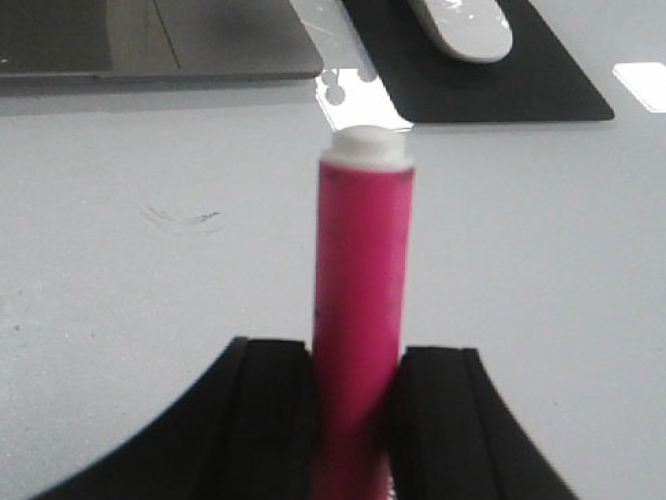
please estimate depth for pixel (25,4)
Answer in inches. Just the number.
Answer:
14.0
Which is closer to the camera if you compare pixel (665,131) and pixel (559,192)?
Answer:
pixel (559,192)
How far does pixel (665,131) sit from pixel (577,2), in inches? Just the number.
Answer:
6.2
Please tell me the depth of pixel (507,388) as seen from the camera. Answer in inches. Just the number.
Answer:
11.5
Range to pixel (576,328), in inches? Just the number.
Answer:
12.7
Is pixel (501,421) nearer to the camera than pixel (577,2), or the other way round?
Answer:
pixel (501,421)
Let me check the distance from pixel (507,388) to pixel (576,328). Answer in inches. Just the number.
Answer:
2.2
